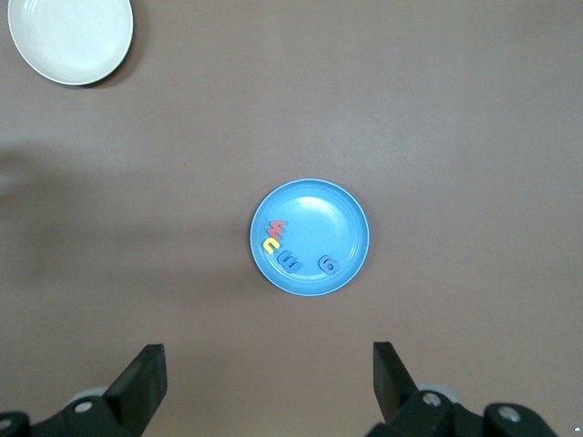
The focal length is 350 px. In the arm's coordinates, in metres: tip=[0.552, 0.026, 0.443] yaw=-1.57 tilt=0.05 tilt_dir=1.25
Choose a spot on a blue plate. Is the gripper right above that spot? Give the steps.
Blue plate: pixel (308, 227)
Where the gripper would land: (296, 228)
Error right in the image: about 0.021 m
Error up in the image: about 0.002 m
Image right, in the arm's axes = (cos(yaw), sin(yaw)) = (cos(-1.57), sin(-1.57)) = (0.001, -1.000)
Image up, in the arm's axes = (-sin(yaw), cos(yaw)) = (1.000, 0.001)
Move = error right * image right + error up * image up = 0.021 * (0.001, -1.000) + 0.002 * (1.000, 0.001) = (0.002, -0.021) m
New position = tip + move = (0.552, 0.026) + (0.002, -0.021) = (0.554, 0.005) m
Length of the move = sqrt(0.002^2 + (-0.021)^2) = 0.021 m
Lined up (within 0.02 m)? 0.021 >= 0.02, so no
